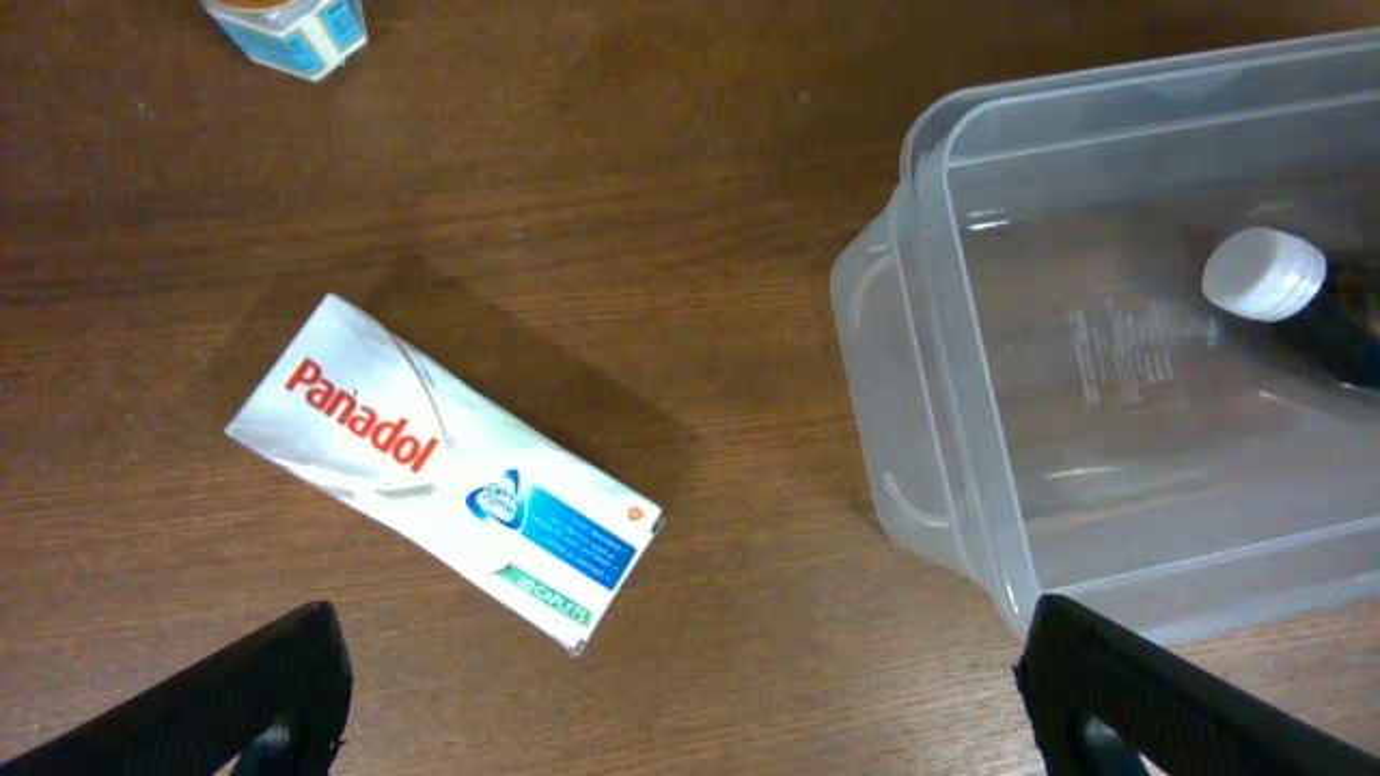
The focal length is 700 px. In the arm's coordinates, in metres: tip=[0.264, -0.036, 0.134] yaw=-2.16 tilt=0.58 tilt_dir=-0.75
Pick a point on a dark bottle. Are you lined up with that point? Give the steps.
Dark bottle: at (1281, 283)
Going straight down, the gripper lands at: (646, 546)
Error right in the image ≈ 0.218 m
Error up in the image ≈ 0.089 m
Image right, in the arm's axes = (cos(yaw), sin(yaw)) = (cos(-2.16), sin(-2.16)) = (-0.556, -0.831)
Image up, in the arm's axes = (-sin(yaw), cos(yaw)) = (0.831, -0.556)
Move = error right × image right + error up × image up = 0.218 × (-0.556, -0.831) + 0.089 × (0.831, -0.556) = (-0.047, -0.231) m
Target = tip + move = (0.264, -0.036) + (-0.047, -0.231) = (0.217, -0.267) m
Length of the move = √((-0.047)² + (-0.231)²) = 0.236 m
Lined up (within 0.02 m)? 0.236 ≥ 0.02, so no
